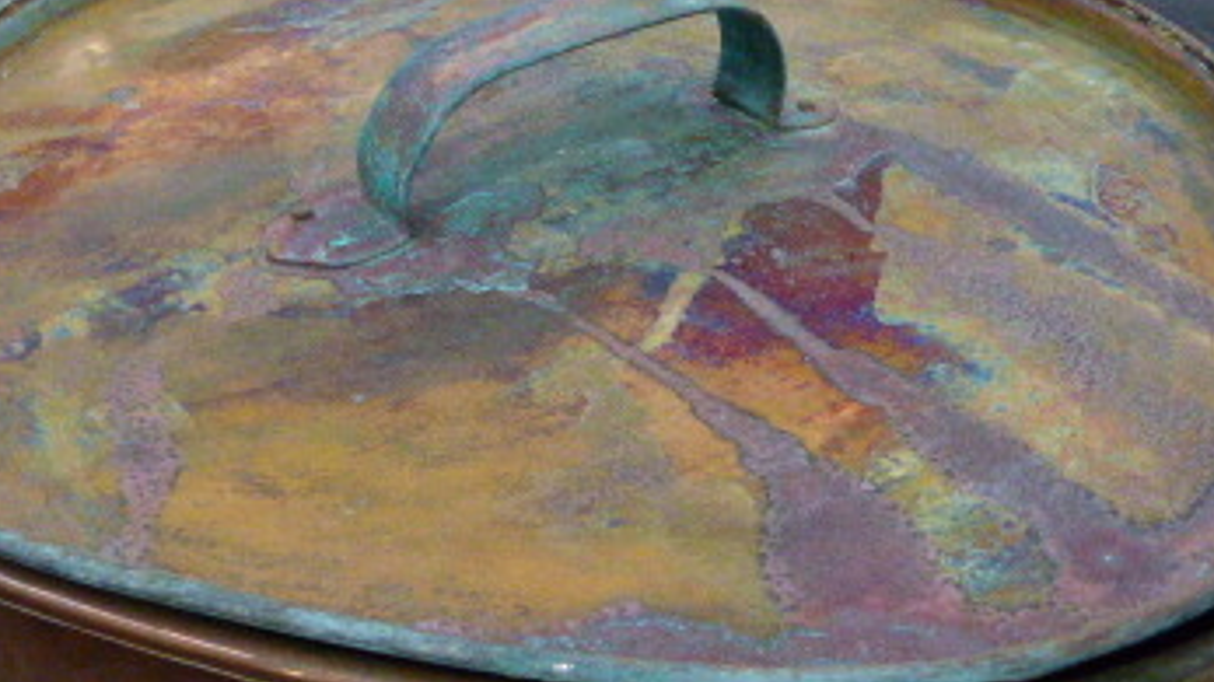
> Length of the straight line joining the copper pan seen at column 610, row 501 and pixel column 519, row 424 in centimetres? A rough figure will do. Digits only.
4
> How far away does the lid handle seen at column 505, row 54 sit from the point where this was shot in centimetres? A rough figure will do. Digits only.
69
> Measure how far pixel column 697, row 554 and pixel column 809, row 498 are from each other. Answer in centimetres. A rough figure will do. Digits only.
4
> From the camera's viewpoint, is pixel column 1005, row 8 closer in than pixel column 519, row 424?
Nope
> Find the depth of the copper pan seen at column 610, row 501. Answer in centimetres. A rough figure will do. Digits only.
65
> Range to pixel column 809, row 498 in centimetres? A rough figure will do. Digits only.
65
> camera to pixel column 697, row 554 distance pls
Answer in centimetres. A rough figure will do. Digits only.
64
